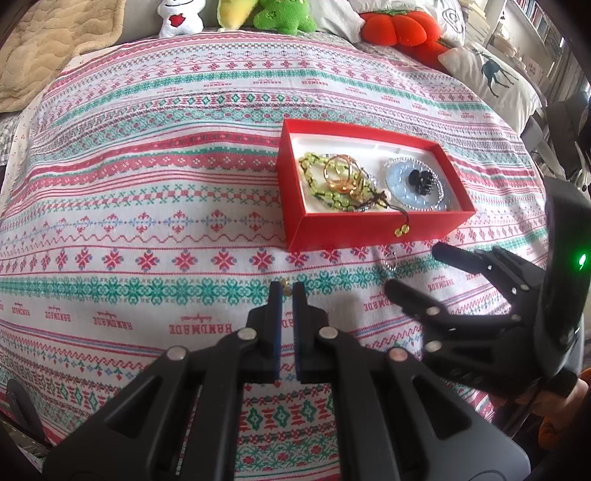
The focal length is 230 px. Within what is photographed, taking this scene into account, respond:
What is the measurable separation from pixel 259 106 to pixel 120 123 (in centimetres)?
17.0

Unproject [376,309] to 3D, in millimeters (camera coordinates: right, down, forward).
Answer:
(73, 61, 165)

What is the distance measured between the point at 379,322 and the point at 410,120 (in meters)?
0.334

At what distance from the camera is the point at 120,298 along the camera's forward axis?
4.73 inches

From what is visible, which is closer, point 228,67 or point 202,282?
point 202,282

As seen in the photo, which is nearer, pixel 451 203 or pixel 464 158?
pixel 451 203

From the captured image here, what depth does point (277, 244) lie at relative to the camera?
0.578 feet

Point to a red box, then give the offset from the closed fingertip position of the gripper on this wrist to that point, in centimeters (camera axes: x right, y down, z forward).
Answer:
(369,229), offset (6.1, -3.7, 2.8)

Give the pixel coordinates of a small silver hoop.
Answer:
(390, 261)

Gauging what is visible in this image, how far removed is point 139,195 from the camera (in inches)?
6.41

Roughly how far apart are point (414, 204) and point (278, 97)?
19.4 cm

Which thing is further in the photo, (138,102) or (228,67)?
(228,67)

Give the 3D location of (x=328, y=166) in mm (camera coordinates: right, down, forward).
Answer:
(34, -53, 172)

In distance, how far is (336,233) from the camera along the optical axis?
0.157 metres

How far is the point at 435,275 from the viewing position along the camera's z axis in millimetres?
184

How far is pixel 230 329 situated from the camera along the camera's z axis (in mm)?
135

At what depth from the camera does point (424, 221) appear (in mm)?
158

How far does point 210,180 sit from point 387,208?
5.98 inches

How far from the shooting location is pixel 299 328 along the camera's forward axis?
0.272 ft
